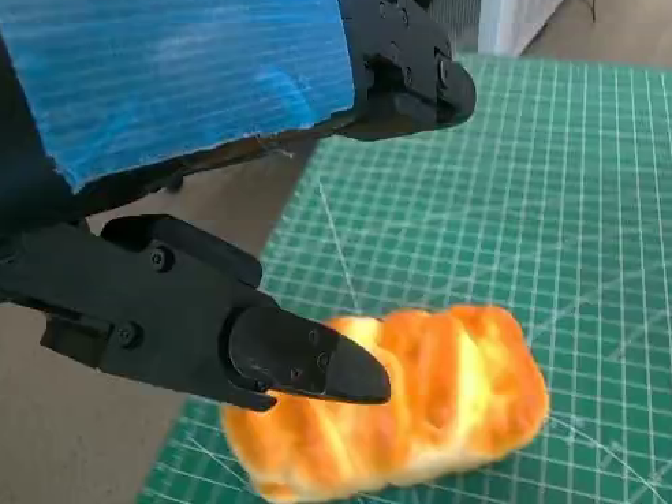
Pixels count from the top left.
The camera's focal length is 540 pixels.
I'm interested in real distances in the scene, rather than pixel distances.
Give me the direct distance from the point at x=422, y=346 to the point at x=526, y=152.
The estimated distance from the point at x=526, y=152 to the point at x=422, y=346 is 17.7cm.
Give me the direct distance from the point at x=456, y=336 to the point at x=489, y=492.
The estimated distance from the point at x=489, y=492 to the point at x=456, y=336 is 6.1cm.
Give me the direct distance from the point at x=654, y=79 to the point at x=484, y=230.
The estimated distance from the point at x=484, y=230 to the point at x=654, y=79 is 19.0cm.
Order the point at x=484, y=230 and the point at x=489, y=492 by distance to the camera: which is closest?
For the point at x=484, y=230 versus the point at x=489, y=492, closer to the camera is the point at x=489, y=492.
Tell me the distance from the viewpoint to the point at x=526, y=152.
Along the camera's viewing axis, the point at x=526, y=152 is 31.6cm out.
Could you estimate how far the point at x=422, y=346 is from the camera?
Seen from the camera, the point at x=422, y=346 lies at a depth of 19.0cm.
